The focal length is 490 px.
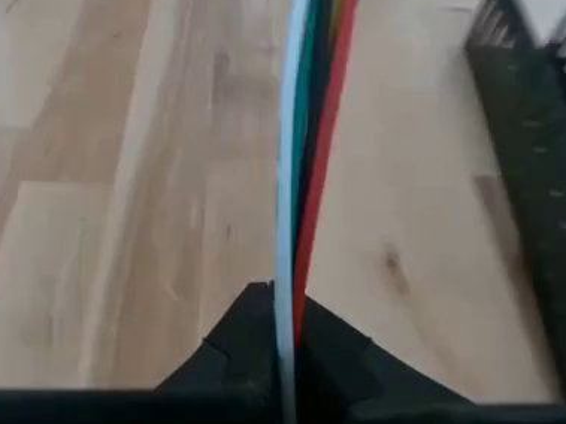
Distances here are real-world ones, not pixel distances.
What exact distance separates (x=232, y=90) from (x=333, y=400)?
0.23 m

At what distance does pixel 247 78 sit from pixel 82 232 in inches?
5.25

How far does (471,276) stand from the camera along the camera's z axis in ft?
0.73

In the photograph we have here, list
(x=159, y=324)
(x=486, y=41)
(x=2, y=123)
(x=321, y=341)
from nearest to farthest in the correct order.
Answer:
(x=321, y=341), (x=159, y=324), (x=2, y=123), (x=486, y=41)

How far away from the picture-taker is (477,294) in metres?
0.22

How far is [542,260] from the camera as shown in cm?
22.4

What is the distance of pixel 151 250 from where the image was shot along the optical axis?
0.677 feet

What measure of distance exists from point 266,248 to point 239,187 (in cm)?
3.6

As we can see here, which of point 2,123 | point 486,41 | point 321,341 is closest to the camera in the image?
point 321,341

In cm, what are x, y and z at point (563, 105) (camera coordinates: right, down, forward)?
(12.2, -4.7, 22.9)

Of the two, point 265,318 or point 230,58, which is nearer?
point 265,318

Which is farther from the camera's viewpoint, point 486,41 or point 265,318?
point 486,41

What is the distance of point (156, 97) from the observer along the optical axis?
261mm

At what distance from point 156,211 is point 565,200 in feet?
0.58

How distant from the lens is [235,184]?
23.4 cm

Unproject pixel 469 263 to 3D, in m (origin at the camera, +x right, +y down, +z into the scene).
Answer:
(0.082, 0.023, 0.228)

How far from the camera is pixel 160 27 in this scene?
298 millimetres

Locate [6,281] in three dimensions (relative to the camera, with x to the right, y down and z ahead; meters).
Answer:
(-0.114, 0.029, 0.187)

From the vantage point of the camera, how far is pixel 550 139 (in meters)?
0.23

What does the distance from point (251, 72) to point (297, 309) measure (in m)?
0.23

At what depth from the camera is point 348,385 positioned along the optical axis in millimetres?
62

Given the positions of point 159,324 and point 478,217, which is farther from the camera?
point 478,217

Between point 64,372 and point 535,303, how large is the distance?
0.20m
